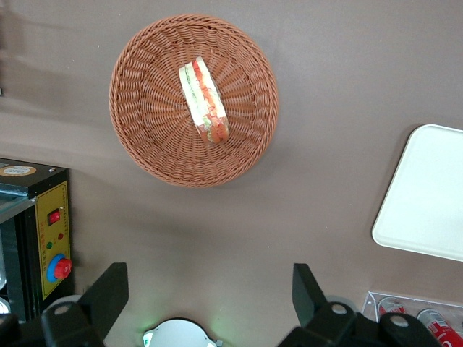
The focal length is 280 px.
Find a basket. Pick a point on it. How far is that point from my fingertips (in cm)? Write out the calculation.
Where the fingertips would meet: at (212, 267), depth ≈ 16.3 cm
Basket: at (153, 124), depth ≈ 53.8 cm
Ahead = object depth − fingertip depth = 53.8 − 16.3 = 37.5 cm
Right of the fingertips ≈ -14.1 cm
Down from the fingertips ≈ -15.4 cm
Distance = √(ahead² + right² + down²) = √(37.5² + (-14.1)² + (-15.4)²) = 42.9 cm
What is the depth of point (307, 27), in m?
0.486
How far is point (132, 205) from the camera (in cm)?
61.0
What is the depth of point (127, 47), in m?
0.457
